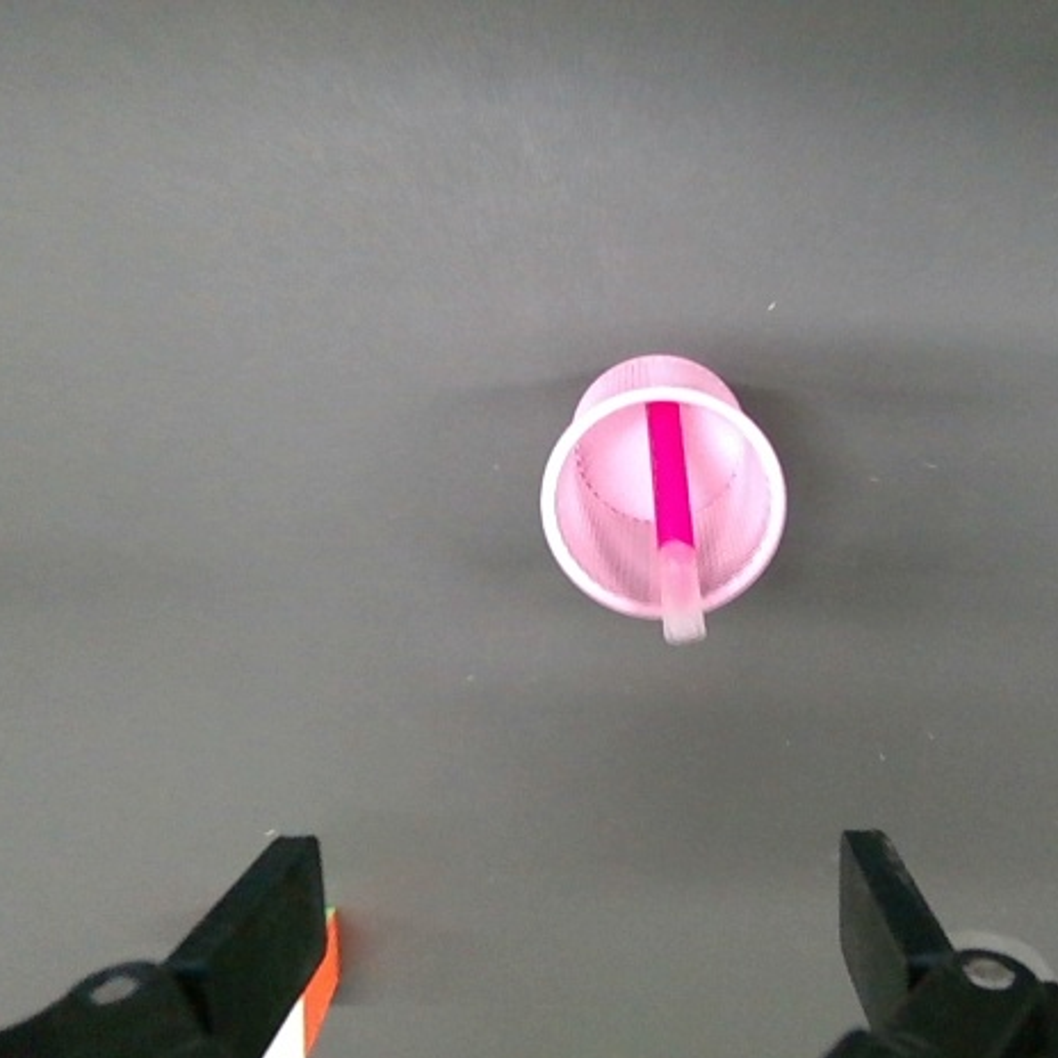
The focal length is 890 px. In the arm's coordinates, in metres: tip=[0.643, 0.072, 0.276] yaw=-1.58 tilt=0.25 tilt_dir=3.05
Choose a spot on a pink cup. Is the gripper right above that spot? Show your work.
Pink cup: at (568, 541)
Spot straight below the gripper: (628, 500)
Offset right in the image: about -0.020 m
Offset up in the image: about 0.009 m, after correcting for the viewing angle (in raw pixels, the point is below the landing spot)
Image right, in the arm's axes = (cos(yaw), sin(yaw)) = (cos(-1.58), sin(-1.58)) = (-0.009, -1.000)
Image up, in the arm's axes = (-sin(yaw), cos(yaw)) = (1.000, -0.009)
Move = offset right * image right + offset up * image up = -0.020 * (-0.009, -1.000) + 0.009 * (1.000, -0.009) = (0.009, 0.020) m
Target = tip + move = (0.643, 0.072) + (0.009, 0.020) = (0.652, 0.092) m
Distance to move = sqrt(0.009^2 + 0.020^2) = 0.022 m
Lined up (within 0.02 m)? 0.022 >= 0.02, so no
